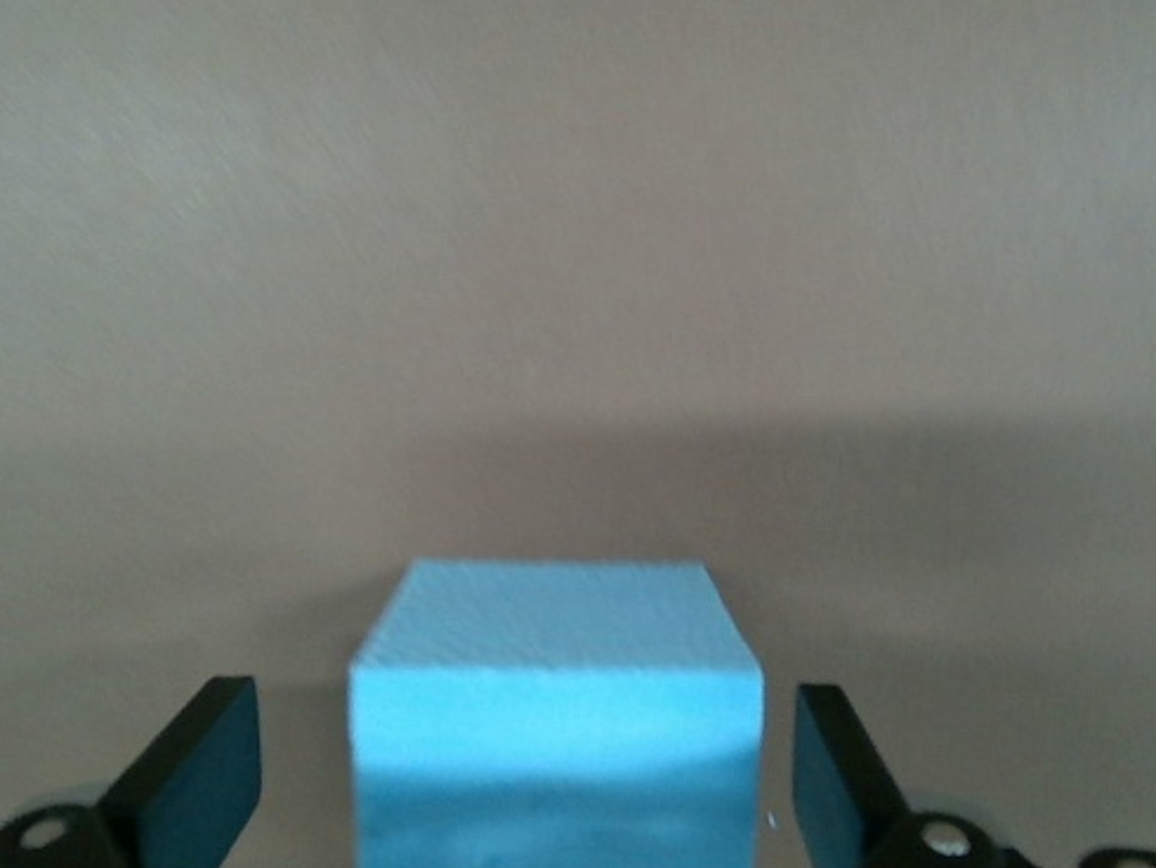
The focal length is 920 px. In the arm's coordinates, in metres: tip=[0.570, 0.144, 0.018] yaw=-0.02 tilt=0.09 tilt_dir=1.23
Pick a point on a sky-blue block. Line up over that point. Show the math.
Sky-blue block: pixel (550, 746)
Spot straight below the gripper: (535, 703)
Offset right in the picture ≈ 0.003 m
Offset up in the picture ≈ 0.007 m (measured in the arm's xy plane; from this camera angle, the point appears below the landing spot)
Picture right, in the arm's axes = (cos(yaw), sin(yaw)) = (cos(-0.02), sin(-0.02)) = (1.000, -0.020)
Picture up, in the arm's axes = (-sin(yaw), cos(yaw)) = (0.020, 1.000)
Move = offset right * picture right + offset up * picture up = 0.003 * (1.000, -0.020) + 0.007 * (0.020, 1.000) = (0.003, 0.007) m
New position = tip + move = (0.570, 0.144) + (0.003, 0.007) = (0.573, 0.151) m
Distance to move = sqrt(0.003^2 + 0.007^2) = 0.008 m
Lined up before the move (within 0.02 m)? 0.008 < 0.02, so yes
